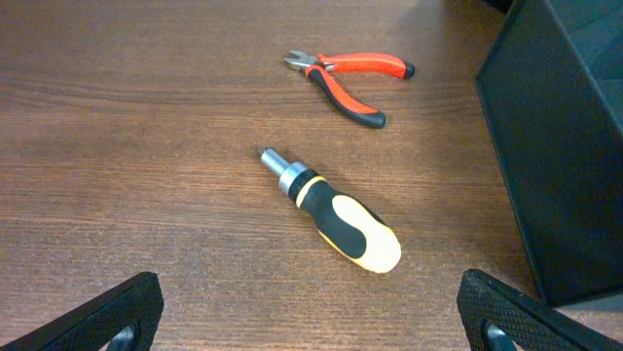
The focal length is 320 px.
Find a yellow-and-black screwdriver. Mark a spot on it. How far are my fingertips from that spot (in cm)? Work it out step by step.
Where the fingertips would meet: at (309, 288), depth ≈ 9.5 cm
Yellow-and-black screwdriver: at (335, 214), depth ≈ 17.8 cm
Forward = object depth − fingertip depth = 17.8 − 9.5 = 8.3 cm
Right of the fingertips ≈ 1.4 cm
Down from the fingertips ≈ -1.2 cm
Total distance = √(forward² + right² + down²) = √(8.3² + 1.4² + (-1.2)²) = 8.5 cm
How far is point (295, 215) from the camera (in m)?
0.21
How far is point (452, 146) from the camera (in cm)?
23.4
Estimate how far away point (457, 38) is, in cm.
29.5
